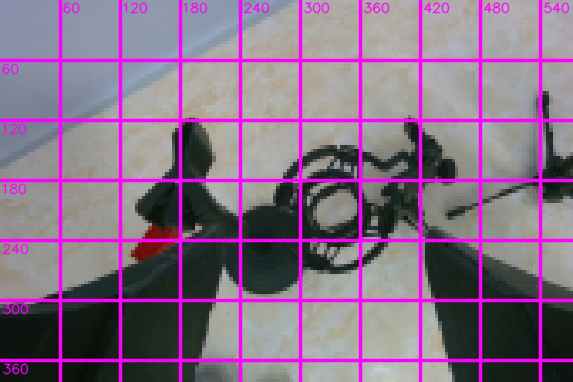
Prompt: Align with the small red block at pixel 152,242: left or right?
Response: left

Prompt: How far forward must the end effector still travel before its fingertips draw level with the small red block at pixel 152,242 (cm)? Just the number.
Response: 14.8

